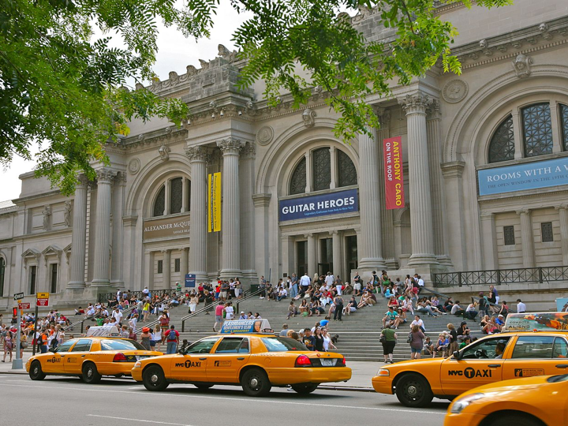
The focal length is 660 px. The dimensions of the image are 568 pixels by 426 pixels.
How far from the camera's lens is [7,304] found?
56.4m

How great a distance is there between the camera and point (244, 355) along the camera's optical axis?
14.5m

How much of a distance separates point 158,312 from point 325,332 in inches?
614

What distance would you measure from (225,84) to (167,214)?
415 inches

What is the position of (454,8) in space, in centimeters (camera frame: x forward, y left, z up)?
(3316, -861, 1037)

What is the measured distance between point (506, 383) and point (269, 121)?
1358 inches

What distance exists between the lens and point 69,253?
51659 millimetres

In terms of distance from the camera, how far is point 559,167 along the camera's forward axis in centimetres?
2911

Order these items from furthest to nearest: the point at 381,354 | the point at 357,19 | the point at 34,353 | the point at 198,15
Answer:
1. the point at 357,19
2. the point at 34,353
3. the point at 381,354
4. the point at 198,15

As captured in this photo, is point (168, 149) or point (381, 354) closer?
point (381, 354)

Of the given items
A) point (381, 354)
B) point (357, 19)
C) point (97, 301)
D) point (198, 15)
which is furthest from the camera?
point (97, 301)

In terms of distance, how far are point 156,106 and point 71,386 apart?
7963mm

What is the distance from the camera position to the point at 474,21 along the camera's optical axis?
32.6m

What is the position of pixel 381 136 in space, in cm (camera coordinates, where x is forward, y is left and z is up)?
(3503, -520, 406)

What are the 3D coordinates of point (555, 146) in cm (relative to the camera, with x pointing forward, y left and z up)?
(2950, -1231, 302)

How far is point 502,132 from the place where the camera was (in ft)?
105

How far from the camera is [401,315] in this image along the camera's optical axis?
81.8 feet

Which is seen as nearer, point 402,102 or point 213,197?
point 402,102

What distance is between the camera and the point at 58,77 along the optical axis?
33.5 feet

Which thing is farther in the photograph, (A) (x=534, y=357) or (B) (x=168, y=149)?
(B) (x=168, y=149)

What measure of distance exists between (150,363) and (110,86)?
6.83 m

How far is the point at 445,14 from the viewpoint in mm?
33674

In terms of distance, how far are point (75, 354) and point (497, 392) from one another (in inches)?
585
